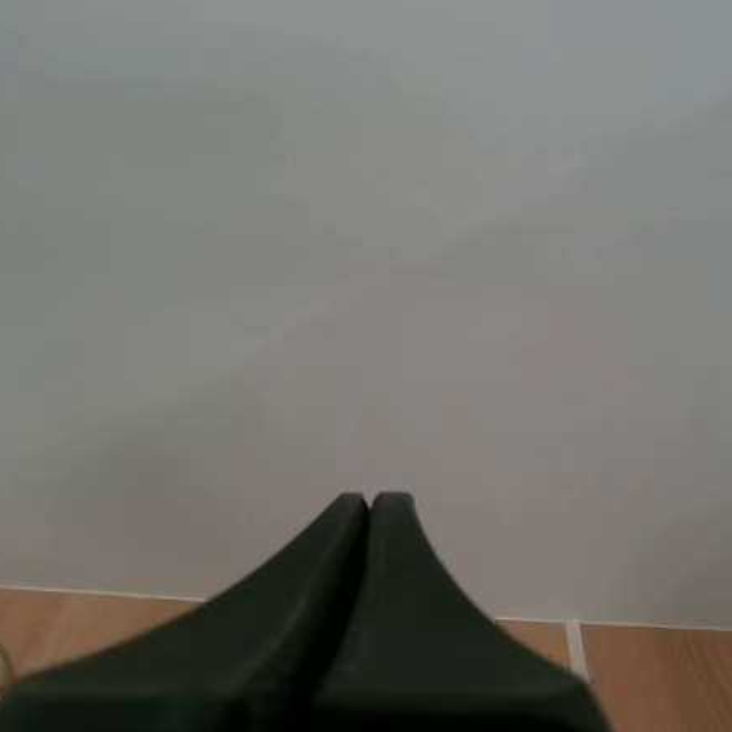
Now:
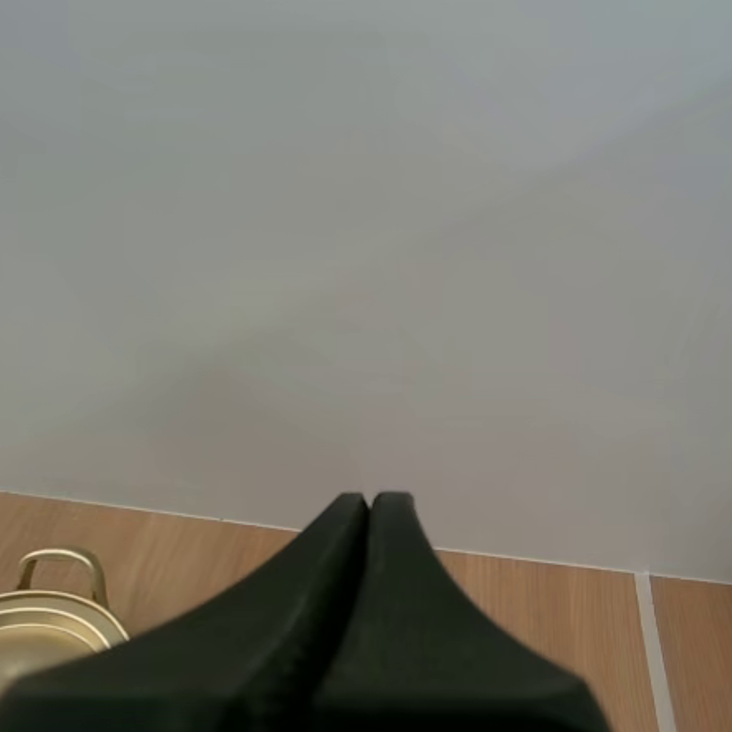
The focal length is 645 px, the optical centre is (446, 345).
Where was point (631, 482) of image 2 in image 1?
[555, 532]
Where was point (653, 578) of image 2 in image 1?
[583, 626]
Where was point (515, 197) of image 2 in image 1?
[426, 267]
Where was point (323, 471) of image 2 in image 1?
[251, 538]
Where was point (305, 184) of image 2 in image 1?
[224, 259]
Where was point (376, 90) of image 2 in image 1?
[290, 171]
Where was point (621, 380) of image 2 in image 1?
[537, 434]
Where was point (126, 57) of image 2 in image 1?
[43, 141]
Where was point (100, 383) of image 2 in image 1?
[14, 460]
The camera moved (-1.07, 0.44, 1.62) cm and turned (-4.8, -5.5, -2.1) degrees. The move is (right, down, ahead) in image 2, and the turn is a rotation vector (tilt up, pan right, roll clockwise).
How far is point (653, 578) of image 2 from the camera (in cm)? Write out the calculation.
In image 1: (583, 626)
Lens distortion: small
Without the rotation = (583, 626) rotated by (4.8, 5.5, 2.1) degrees = (634, 576)
Parallax in x = 634 - 653 = -19 px
Pixels from centre = 634 - 446 = 188 px
Depth = (focal length * move right - pixels from centre * move ahead) / parallax = (645 * (-1.07) - 188 * 1.62) / (-19) = (-690.15 - 304.56) / (-19) = -994.71 / (-19) = 52.4 cm
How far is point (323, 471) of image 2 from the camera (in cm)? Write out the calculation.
In image 1: (251, 538)
Lens distortion: small
Without the rotation = (251, 538) rotated by (4.8, 5.5, 2.1) degrees = (315, 471)
Parallax in x = 315 - 323 = -8 px, too small to triangulate
Depth ~ 48.2 cm
